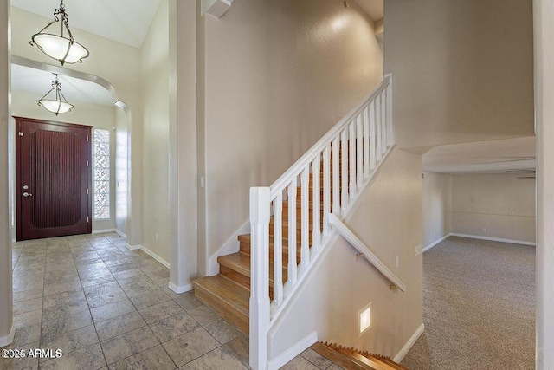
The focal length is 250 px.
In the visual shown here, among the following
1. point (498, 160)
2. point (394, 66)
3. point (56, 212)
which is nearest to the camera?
point (394, 66)

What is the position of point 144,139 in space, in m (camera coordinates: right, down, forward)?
(-2.30, -0.80, 4.28)

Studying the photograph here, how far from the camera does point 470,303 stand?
427cm

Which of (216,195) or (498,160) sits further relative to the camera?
(498,160)

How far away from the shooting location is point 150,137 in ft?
13.2

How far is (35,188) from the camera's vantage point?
525cm

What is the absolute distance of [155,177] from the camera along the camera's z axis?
12.6ft

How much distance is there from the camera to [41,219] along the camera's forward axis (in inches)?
209

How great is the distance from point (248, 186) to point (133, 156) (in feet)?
8.47

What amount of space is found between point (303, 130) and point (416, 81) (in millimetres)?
1583

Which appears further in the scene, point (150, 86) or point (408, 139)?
point (150, 86)

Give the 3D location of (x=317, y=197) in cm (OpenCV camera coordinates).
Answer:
(33, 10, 203)

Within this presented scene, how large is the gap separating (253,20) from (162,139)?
6.63ft

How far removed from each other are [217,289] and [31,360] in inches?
51.0

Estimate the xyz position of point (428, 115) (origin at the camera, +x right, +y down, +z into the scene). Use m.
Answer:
(1.65, -0.75, 2.69)

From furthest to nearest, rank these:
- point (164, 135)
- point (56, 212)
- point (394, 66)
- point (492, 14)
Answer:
point (56, 212)
point (164, 135)
point (394, 66)
point (492, 14)

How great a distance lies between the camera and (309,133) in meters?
3.89

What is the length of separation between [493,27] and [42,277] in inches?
221

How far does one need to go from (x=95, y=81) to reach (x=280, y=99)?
3098 millimetres

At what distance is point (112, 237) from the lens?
17.7ft

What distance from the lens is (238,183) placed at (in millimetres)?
2916

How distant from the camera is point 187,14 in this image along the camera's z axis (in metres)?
2.76

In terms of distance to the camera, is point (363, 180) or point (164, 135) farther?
point (164, 135)
